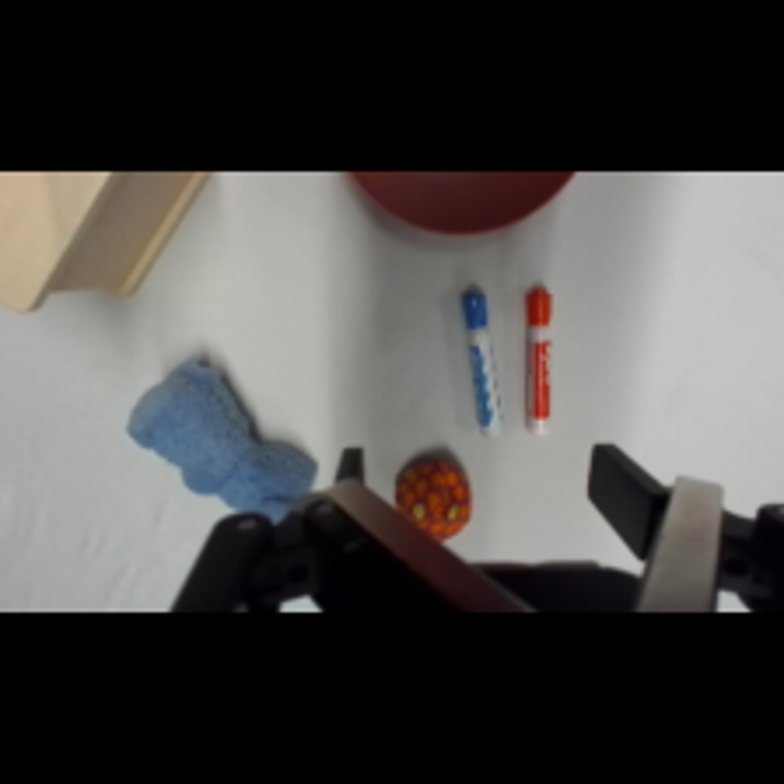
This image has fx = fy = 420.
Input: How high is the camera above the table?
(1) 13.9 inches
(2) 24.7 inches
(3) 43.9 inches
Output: 1
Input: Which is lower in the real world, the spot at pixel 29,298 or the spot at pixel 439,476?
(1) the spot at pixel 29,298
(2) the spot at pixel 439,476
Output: 2
